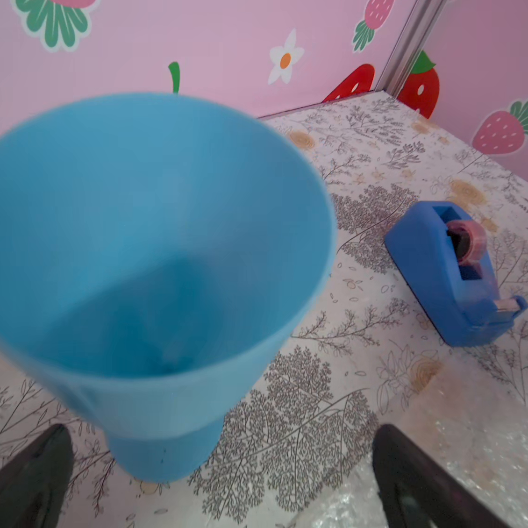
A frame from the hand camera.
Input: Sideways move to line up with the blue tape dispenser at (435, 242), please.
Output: Probably 165 mm to the right.
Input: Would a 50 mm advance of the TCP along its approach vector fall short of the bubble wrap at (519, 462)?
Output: Yes.
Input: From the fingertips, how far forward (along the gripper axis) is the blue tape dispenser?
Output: 164 mm from the fingertips.
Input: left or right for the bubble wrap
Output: Right, no doubt.
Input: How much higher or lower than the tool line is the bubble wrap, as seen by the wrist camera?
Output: Nudge it 115 mm down.
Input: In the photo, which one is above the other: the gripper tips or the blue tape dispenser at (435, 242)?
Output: In the photo, the blue tape dispenser at (435, 242) is above the gripper tips.
